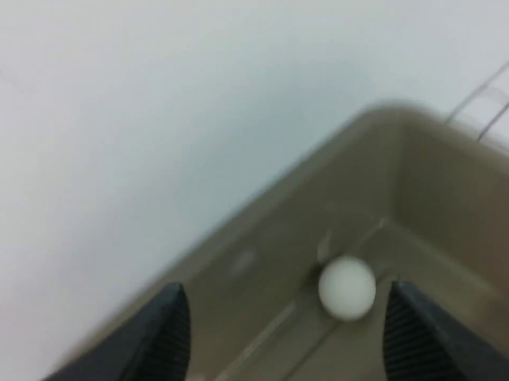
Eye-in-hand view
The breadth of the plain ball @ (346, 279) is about 1.5 in.
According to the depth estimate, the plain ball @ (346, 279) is 12.8 in from the camera.
